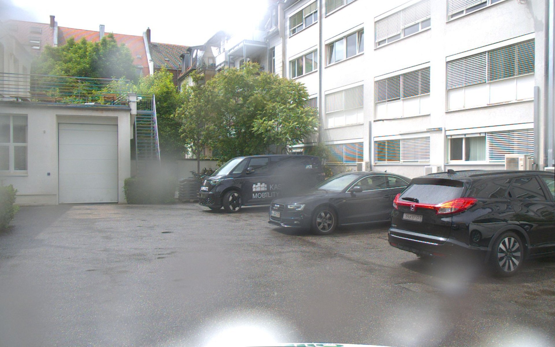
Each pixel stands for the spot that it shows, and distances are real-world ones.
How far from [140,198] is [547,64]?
15.8 meters

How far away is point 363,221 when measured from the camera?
1097 centimetres

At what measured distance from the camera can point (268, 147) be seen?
32.2 metres

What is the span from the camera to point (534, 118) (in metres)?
16.7

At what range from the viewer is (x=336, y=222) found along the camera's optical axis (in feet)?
35.6

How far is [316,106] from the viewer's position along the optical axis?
102 ft

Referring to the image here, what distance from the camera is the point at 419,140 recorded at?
22211 millimetres

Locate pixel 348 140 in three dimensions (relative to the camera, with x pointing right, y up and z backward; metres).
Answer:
(3.91, 1.71, -27.65)

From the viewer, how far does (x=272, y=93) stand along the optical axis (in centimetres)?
2885

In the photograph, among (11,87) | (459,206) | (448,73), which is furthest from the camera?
(11,87)

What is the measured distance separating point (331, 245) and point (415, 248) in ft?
8.79

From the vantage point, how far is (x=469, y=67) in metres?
19.5

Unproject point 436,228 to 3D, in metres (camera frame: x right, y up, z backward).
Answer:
(2.17, -0.78, -6.56)

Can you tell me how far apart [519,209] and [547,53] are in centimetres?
1195

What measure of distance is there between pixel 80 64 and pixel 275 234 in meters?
43.1

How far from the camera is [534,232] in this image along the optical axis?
6.70 meters

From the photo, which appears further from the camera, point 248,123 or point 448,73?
point 248,123

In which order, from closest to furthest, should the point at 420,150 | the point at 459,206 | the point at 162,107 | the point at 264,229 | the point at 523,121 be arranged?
1. the point at 459,206
2. the point at 264,229
3. the point at 523,121
4. the point at 420,150
5. the point at 162,107

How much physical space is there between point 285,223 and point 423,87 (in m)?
13.8

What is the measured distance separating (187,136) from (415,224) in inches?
869

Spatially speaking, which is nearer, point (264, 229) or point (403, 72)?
point (264, 229)

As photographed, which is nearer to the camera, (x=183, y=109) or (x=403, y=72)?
(x=403, y=72)

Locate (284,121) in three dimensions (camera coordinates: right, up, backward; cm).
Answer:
(17, 276, -2759)
